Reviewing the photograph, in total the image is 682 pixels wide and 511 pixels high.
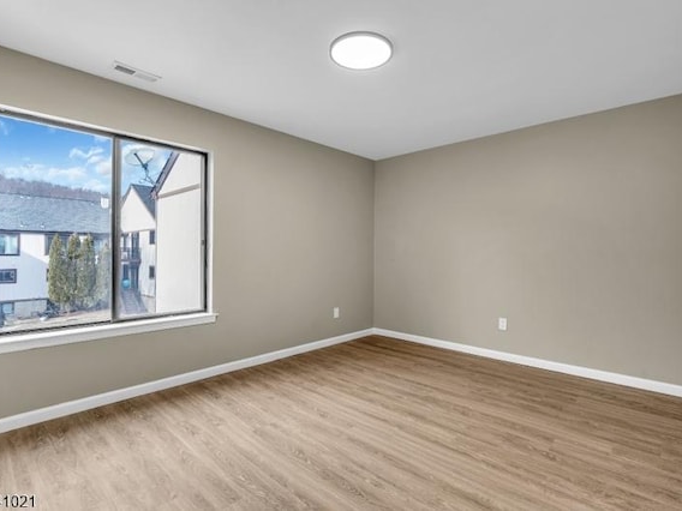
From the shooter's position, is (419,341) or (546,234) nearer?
(546,234)

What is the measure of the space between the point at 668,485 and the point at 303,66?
3.35 metres

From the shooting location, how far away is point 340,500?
1791 mm

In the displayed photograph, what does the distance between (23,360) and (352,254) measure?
11.3 ft

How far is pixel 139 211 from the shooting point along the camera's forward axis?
3297mm

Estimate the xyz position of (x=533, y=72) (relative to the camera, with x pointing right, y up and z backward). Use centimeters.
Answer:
(143, 136, -264)

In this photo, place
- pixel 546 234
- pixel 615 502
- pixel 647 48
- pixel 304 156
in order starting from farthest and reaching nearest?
pixel 304 156 → pixel 546 234 → pixel 647 48 → pixel 615 502

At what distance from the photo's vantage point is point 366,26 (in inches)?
85.6

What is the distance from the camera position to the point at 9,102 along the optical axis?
255 cm

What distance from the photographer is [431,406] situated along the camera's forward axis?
2838 mm

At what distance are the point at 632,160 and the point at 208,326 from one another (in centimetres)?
418

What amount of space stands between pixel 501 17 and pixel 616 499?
103 inches

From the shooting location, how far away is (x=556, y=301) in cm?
357

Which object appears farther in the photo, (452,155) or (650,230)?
(452,155)

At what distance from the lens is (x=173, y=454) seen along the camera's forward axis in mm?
2224

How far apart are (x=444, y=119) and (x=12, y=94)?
11.3ft

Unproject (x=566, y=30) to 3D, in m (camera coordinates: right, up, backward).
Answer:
(1.36, 1.35, -2.13)

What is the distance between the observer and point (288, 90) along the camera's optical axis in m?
3.06

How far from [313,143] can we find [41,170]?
265 cm

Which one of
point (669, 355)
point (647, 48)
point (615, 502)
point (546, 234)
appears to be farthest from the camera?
point (546, 234)

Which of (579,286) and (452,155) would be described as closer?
(579,286)

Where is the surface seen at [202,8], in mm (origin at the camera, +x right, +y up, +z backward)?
(-772, 1381, -2074)

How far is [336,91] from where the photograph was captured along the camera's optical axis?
10.00ft
